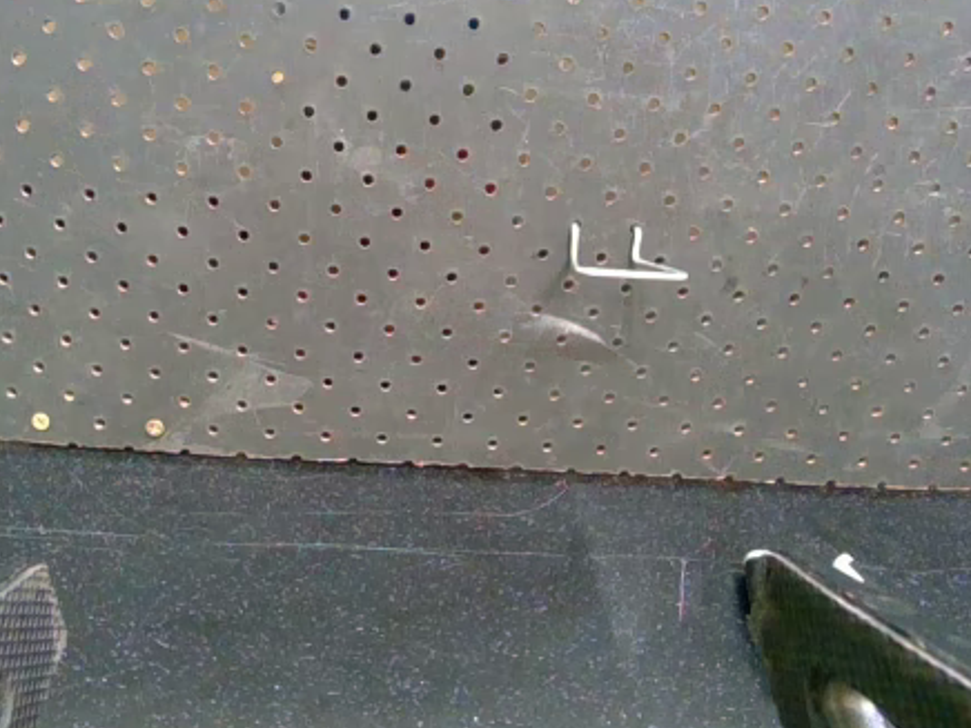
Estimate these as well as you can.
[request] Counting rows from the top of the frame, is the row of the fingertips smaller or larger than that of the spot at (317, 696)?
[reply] The row number is smaller for the fingertips.
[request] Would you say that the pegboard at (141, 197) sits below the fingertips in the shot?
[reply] No.
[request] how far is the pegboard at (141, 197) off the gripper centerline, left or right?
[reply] 11.9cm left, approximately.
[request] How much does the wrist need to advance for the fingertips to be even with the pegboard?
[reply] Looks like 22.0cm.
